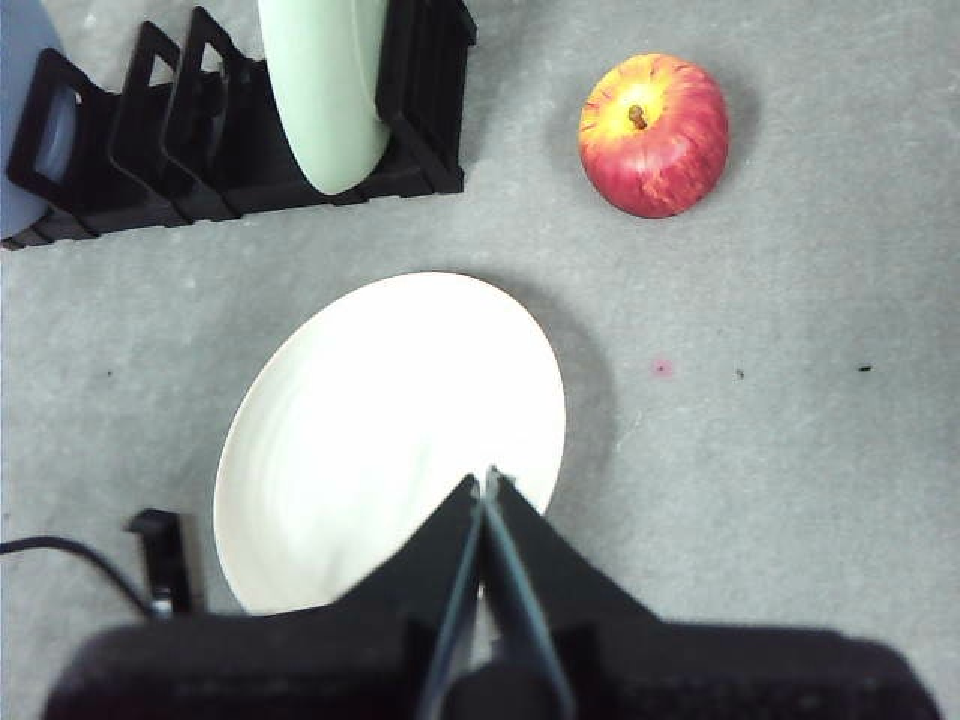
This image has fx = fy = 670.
**If I'm looking through this camera, how far away is the plate @ column 417, row 383?
a) 388 mm
b) 841 mm**
a

**If I'm looking through this camera, how far away is the apple?
a) 1285 mm
b) 628 mm
c) 150 mm
d) 307 mm**
d

**How far left or right of the fingertips is the plate @ column 417, row 383?
a) left by 43 mm
b) right by 43 mm**
a

**The gripper should point straight at the apple. How far must it move in each in-plane direction?
a) left by 72 mm, then down by 55 mm
b) right by 72 mm, then down by 55 mm
c) right by 72 mm, then up by 55 mm
d) left by 72 mm, then up by 55 mm**
c

